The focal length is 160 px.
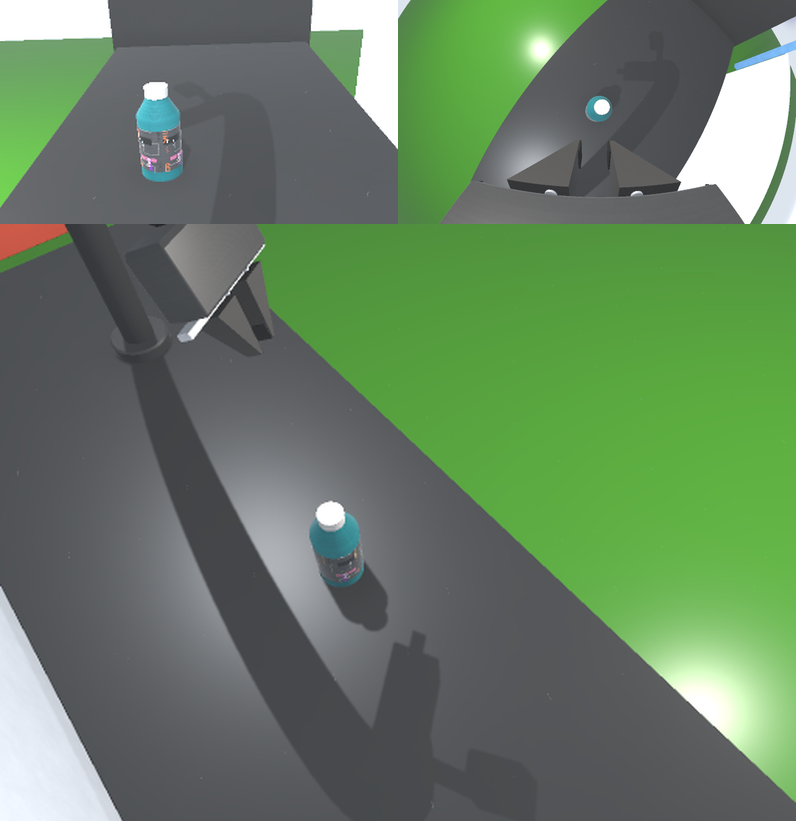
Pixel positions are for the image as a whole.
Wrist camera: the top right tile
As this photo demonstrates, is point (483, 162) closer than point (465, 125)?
Yes

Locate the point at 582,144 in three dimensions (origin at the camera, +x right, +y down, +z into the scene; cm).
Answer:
(-3.8, 8.8, 43.2)

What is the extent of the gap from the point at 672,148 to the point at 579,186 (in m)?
0.305

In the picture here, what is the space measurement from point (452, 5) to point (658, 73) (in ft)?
8.692

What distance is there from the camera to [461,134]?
1198mm

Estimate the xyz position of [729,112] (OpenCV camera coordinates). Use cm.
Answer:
(62.1, 0.1, 58.5)

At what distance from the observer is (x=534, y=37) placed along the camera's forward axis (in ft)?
4.377

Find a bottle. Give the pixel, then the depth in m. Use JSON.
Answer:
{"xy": [598, 108], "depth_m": 0.315}

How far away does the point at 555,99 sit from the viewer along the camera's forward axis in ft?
1.415

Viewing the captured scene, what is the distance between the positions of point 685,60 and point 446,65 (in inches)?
84.08

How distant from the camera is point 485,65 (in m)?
1.266

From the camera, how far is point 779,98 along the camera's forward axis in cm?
32.1

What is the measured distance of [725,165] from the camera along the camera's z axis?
0.452 m

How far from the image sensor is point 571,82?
1.438 ft

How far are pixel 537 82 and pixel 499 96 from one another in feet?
3.619

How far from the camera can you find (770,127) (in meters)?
0.324

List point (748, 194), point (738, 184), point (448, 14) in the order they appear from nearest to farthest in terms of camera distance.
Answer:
point (748, 194) < point (738, 184) < point (448, 14)

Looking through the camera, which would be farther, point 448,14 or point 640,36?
point 448,14
